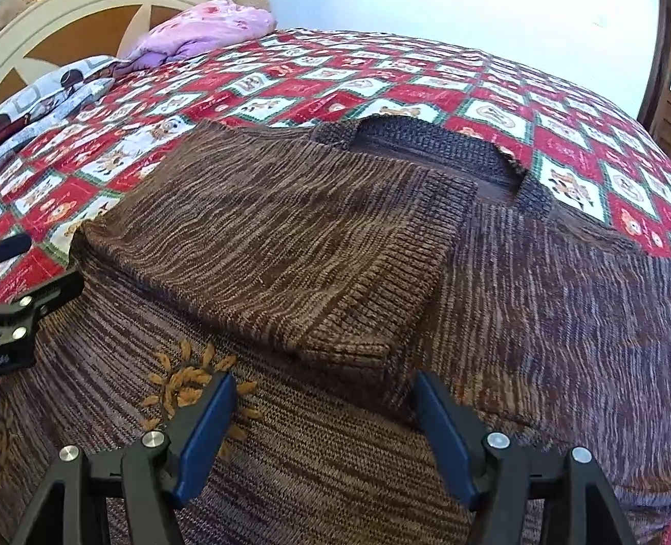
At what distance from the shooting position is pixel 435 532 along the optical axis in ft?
0.25

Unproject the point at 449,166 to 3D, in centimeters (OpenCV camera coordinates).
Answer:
(8.9, -8.4, 22.5)

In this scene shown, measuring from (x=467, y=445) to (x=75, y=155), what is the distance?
53.2 centimetres

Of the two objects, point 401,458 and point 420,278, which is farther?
point 420,278

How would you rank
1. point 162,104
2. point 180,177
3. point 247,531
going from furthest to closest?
point 162,104, point 180,177, point 247,531

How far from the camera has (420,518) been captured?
8.1 cm

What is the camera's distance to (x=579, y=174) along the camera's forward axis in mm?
246

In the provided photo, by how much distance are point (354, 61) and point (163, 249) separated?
1.831ft

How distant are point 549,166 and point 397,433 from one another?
29.2 cm

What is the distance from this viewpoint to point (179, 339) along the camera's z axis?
128 millimetres

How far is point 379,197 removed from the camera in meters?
0.17

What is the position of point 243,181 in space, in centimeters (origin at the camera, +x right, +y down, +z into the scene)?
(-6.2, -6.3, 20.3)

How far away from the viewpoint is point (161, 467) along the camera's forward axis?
58mm

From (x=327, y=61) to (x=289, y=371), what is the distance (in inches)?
24.08

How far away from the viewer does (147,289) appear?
14.8cm

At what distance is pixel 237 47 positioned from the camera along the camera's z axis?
75.8 cm

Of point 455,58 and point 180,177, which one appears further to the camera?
point 455,58

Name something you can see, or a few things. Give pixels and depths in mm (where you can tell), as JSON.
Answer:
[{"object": "brown striped knit sweater", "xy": [331, 268], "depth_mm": 144}, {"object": "white headboard", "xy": [65, 18]}]
